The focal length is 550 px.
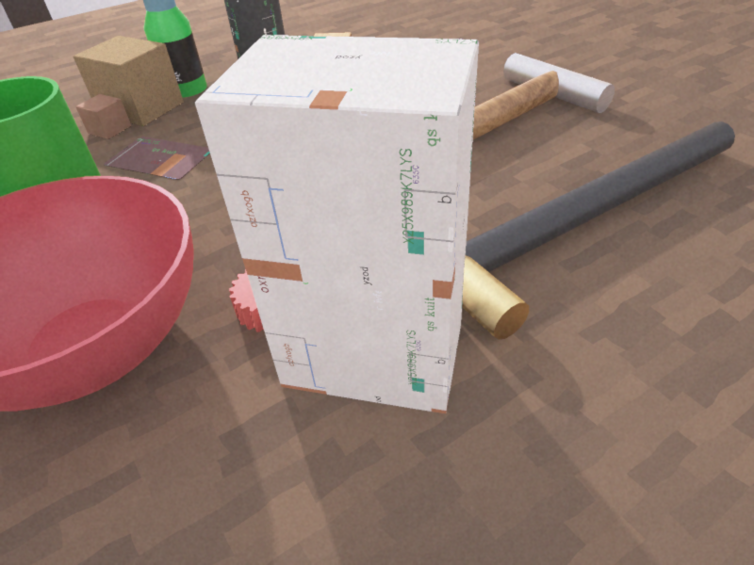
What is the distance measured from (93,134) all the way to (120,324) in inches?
14.43

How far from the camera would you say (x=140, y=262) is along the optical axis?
1.208ft

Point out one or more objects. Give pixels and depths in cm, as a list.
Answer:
- cube [104, 116]: 52.4 cm
- box [132, 76]: 52.4 cm

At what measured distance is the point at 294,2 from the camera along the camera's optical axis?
81.8 centimetres

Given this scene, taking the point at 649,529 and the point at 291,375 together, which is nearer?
the point at 649,529

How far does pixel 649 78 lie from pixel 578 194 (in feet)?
0.890

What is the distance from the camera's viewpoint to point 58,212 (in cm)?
36.2

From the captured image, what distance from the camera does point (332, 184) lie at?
0.203 metres

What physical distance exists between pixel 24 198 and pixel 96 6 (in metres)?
3.317

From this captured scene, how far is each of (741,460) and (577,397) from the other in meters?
0.077

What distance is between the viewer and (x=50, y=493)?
0.270 metres

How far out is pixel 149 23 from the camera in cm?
55.1

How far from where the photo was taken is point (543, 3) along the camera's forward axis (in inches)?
29.40

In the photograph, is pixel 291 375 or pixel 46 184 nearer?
pixel 291 375

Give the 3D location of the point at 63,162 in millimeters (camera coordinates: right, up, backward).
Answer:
(-206, 79, -361)

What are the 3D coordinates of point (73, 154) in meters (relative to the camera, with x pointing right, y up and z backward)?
(-0.202, 0.085, -0.367)

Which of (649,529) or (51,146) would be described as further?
(51,146)

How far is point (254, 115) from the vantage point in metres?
0.190
